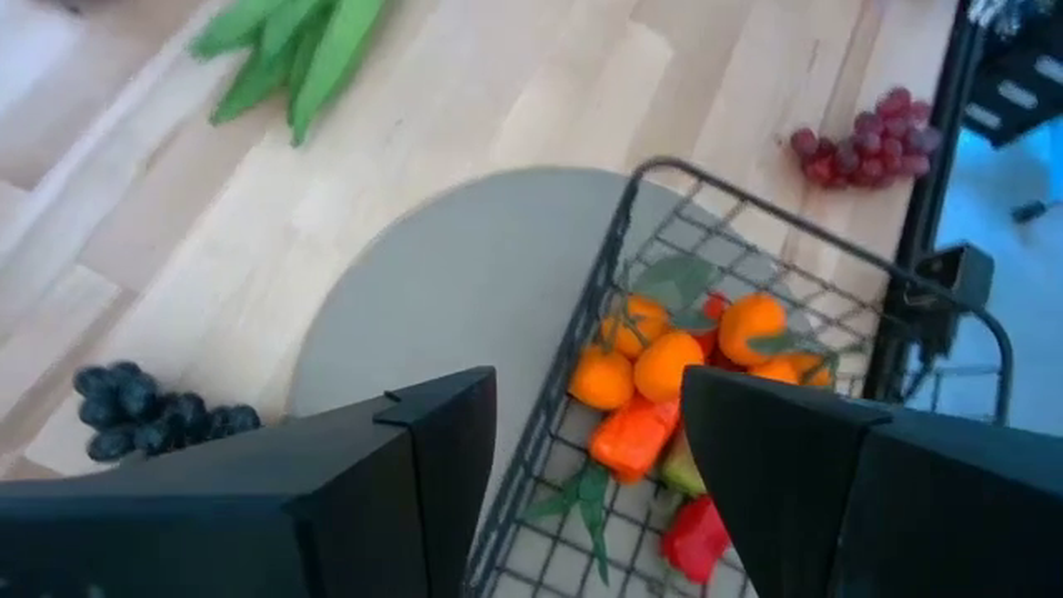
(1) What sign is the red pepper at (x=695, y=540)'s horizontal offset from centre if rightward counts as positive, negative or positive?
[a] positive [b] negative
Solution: a
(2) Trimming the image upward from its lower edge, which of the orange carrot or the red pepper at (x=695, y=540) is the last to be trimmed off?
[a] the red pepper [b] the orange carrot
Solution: b
